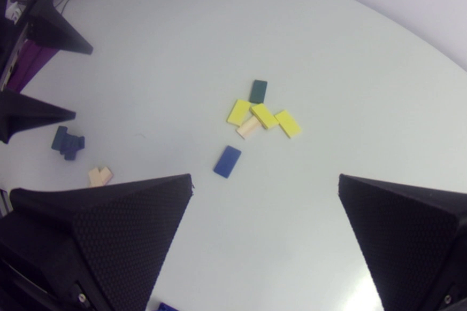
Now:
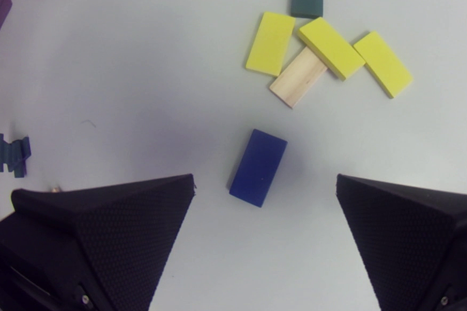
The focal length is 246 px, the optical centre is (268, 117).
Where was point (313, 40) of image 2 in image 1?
[257, 113]
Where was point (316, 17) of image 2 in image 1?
[260, 103]
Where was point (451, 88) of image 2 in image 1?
[326, 136]
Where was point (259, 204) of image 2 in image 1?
[226, 177]
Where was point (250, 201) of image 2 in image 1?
[222, 175]
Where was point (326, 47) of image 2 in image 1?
[261, 115]
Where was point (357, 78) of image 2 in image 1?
[274, 129]
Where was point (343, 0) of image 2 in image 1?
[274, 96]
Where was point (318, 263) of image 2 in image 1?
[252, 211]
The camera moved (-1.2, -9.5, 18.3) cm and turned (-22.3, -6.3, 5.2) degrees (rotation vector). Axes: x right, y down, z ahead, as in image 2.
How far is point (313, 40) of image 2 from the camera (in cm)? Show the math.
Same point in image 1: (257, 113)
Lens distortion: too large to triangulate
Depth by eye ≈ 13.9 cm
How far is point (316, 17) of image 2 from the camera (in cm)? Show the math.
Same point in image 1: (260, 103)
Lens distortion: too large to triangulate
Depth by eye ≈ 14.9 cm
